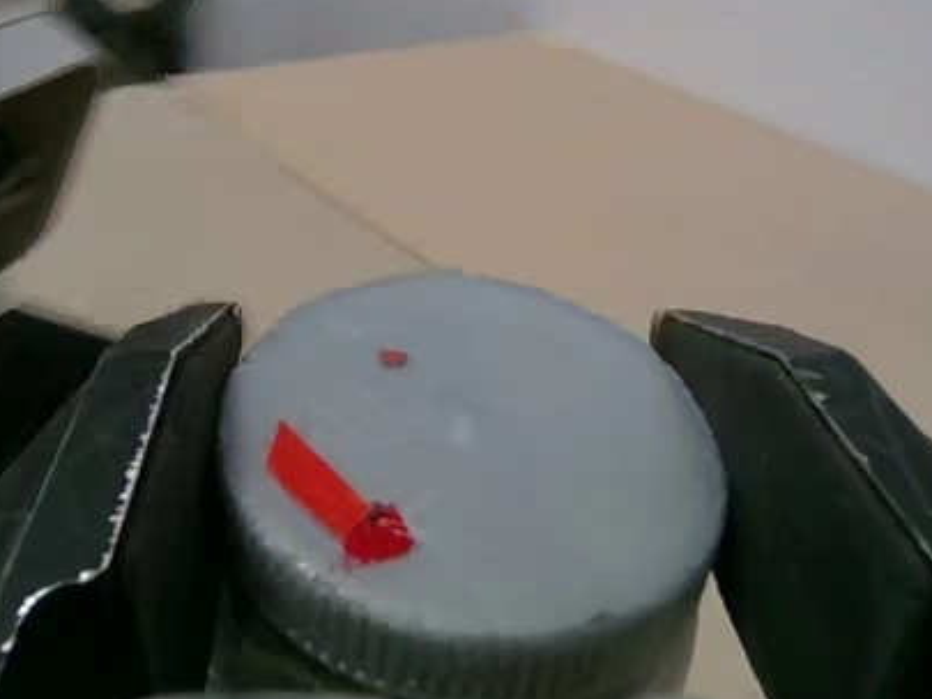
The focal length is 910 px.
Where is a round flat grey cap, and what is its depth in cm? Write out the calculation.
Location: (470, 470)
Edge pixels: (218, 452), (709, 567)
Apparent size = sqrt((709 - 218)^2 + (567 - 452)^2) = 504 px
Real size ≈ 4.2 cm
Depth = focal length * real size / apparent size = 910 * 4.2 / 504 = 7.6 cm
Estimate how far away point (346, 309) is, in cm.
9.6
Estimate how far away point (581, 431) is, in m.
0.083
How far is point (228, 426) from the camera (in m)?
0.083
